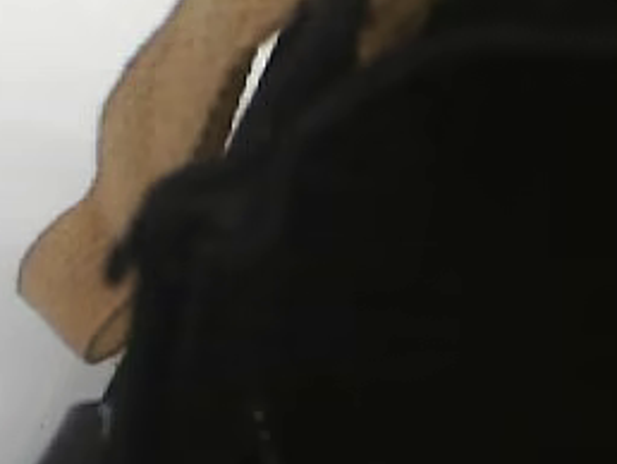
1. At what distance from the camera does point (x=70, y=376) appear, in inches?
It's about 13.3in away.
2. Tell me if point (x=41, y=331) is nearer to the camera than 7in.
no
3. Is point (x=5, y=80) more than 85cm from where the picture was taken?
no
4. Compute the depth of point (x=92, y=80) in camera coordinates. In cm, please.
Maybe 46.5cm.
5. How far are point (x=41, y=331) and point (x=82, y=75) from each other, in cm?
The distance is about 14.9cm.
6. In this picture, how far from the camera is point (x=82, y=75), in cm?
About 46.8cm from the camera.
